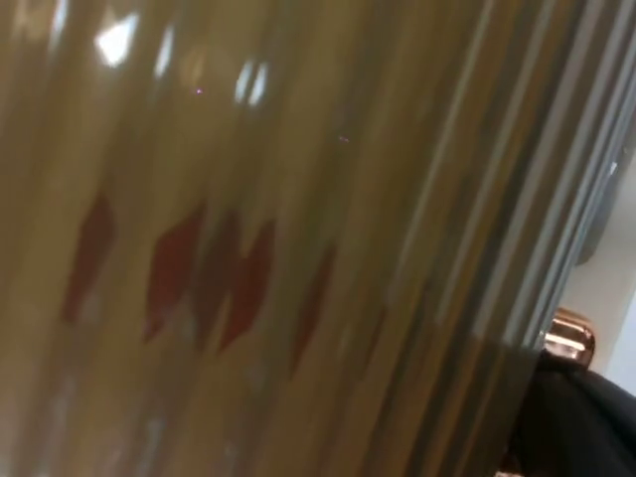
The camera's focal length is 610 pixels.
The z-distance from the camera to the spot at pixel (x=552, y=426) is 10.0 centimetres.
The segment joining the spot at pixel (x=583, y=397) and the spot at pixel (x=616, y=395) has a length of 0.6 centimetres.
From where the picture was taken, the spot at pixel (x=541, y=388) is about 11.2 centimetres away.
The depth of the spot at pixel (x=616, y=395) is 10.5 centimetres.
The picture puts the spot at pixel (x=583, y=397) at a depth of 10.4 centimetres.
